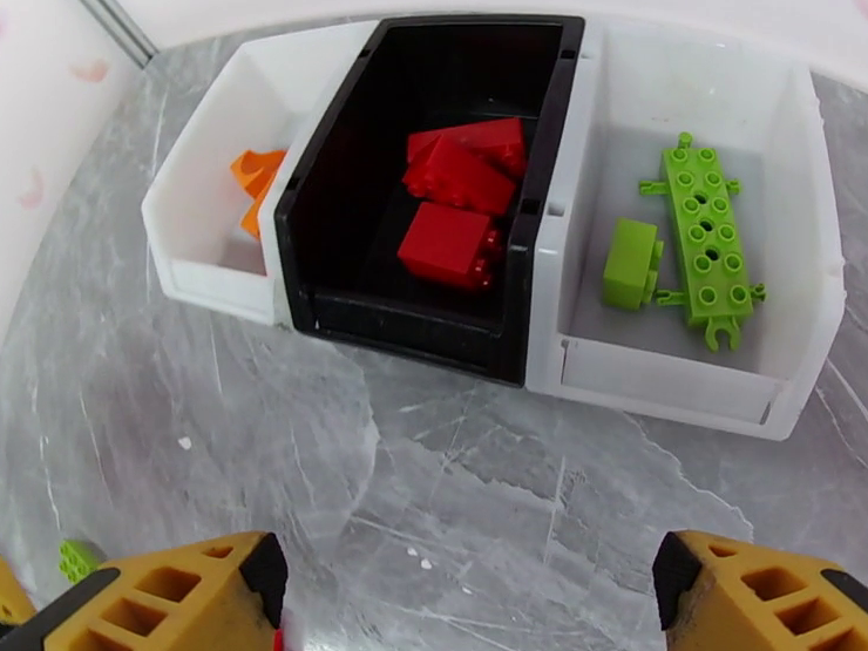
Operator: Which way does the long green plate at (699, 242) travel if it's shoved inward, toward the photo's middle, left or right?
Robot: left
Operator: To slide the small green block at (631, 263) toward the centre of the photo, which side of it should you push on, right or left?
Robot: right
